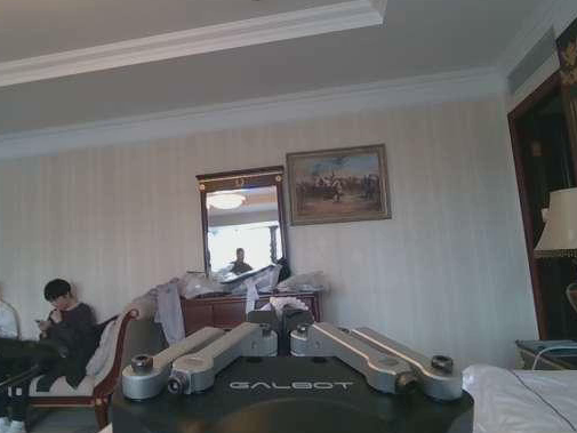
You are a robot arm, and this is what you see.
The spot at x=109, y=253 is at a depth of 3.89 m.
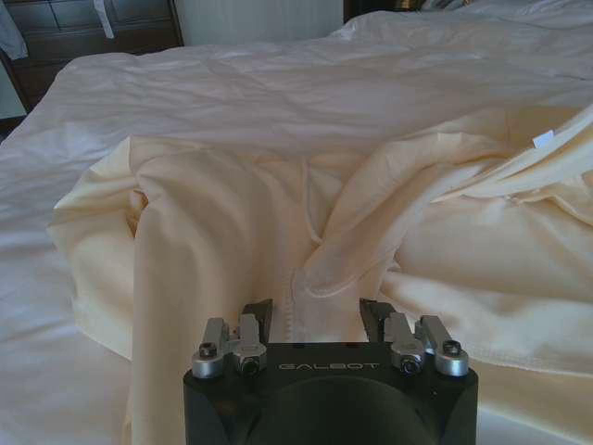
The spot at x=553, y=406 is at a depth of 0.19 m.
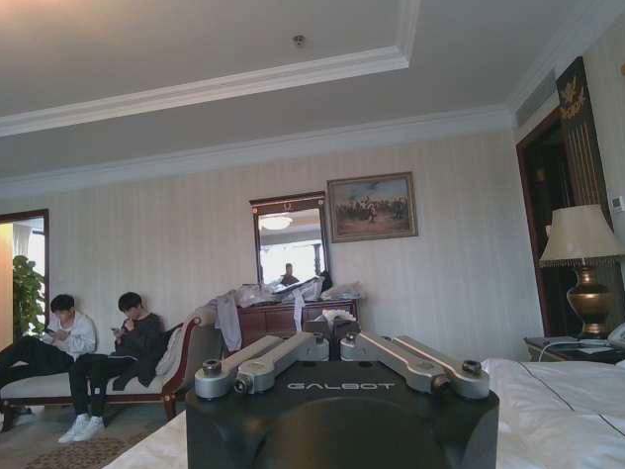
The spot at x=119, y=332 is at a depth of 3.62 m.
